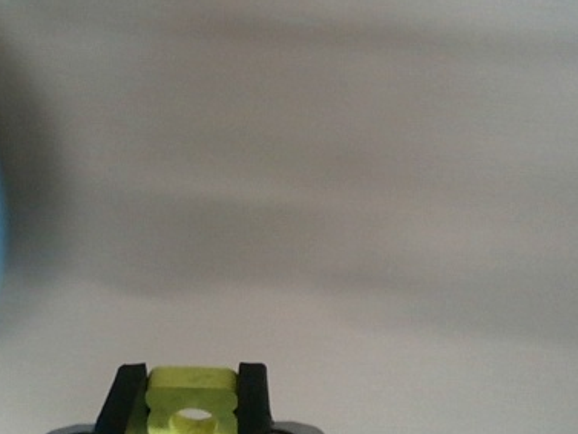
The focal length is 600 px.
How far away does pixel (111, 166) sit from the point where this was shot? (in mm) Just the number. 215
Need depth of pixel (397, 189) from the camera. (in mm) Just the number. 208
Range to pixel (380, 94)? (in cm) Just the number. 19.2
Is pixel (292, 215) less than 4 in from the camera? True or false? false
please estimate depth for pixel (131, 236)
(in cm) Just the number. 23.0
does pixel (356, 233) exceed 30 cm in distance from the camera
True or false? false
